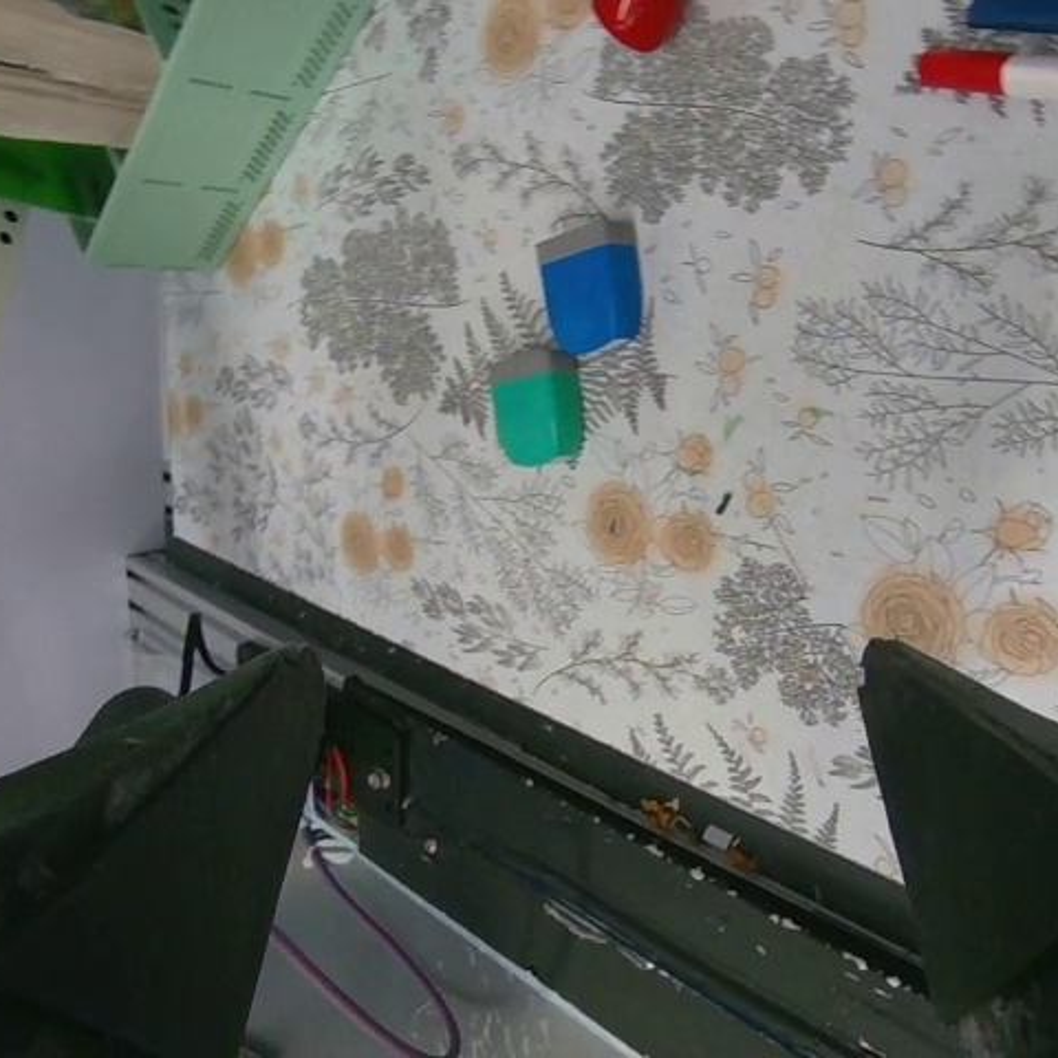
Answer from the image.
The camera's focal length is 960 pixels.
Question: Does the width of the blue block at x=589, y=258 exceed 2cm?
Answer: Yep.

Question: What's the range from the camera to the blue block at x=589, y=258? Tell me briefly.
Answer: Approximately 41.0cm.

